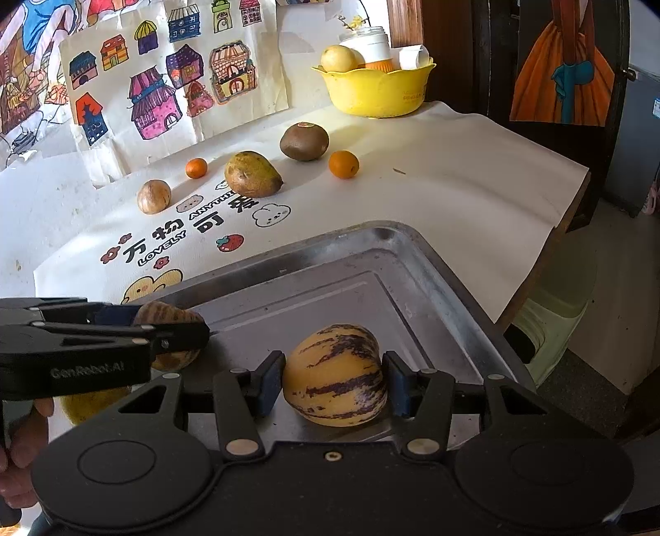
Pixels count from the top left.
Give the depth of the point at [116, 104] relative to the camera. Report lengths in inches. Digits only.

12.1

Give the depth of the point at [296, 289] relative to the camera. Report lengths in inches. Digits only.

9.2

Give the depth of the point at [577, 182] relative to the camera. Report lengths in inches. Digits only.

12.0

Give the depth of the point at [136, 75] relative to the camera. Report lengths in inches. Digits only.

11.9

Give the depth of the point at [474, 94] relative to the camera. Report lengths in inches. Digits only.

24.0

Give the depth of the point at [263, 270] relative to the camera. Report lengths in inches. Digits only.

9.5

